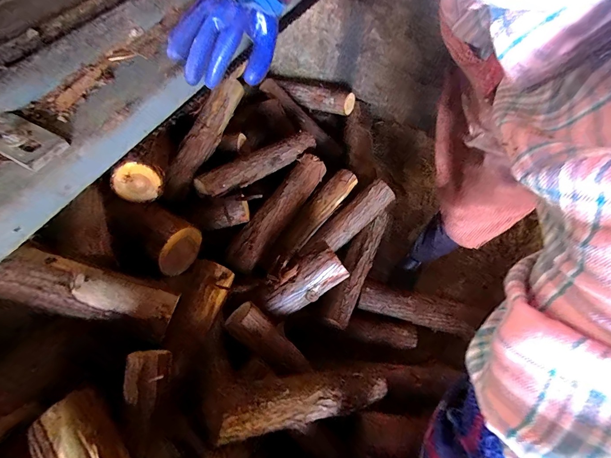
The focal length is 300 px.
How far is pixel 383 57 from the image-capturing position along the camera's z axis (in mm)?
1290

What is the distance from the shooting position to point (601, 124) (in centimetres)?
12.8

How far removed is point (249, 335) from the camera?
812 millimetres

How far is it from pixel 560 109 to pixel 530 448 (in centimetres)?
17.0

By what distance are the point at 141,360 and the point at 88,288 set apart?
18.2 centimetres

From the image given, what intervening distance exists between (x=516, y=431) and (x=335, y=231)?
94.3cm

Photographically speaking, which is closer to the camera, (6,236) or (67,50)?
(6,236)

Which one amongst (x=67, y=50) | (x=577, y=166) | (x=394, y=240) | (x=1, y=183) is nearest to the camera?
(x=577, y=166)

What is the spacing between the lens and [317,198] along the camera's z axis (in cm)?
110.9

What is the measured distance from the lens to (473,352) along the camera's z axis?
0.690 ft

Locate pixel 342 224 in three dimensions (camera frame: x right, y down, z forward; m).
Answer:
(0.134, -0.015, 1.096)

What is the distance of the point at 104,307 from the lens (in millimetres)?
571

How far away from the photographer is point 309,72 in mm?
1524

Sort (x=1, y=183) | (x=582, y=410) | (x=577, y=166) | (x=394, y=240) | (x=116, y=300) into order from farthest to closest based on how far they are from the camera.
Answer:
(x=394, y=240), (x=116, y=300), (x=1, y=183), (x=582, y=410), (x=577, y=166)

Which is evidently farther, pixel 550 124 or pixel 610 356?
pixel 550 124

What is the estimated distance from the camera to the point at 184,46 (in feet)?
1.138

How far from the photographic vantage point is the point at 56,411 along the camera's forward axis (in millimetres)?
453

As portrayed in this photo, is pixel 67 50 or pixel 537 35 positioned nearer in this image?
pixel 537 35

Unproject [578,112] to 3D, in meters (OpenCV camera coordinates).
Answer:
(0.130, -0.055, 0.142)

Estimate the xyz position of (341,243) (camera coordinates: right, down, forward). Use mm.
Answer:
(133, 54, 1111)

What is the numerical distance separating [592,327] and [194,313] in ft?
2.190

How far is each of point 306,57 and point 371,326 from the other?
4.230ft

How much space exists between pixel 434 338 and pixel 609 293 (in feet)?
3.169
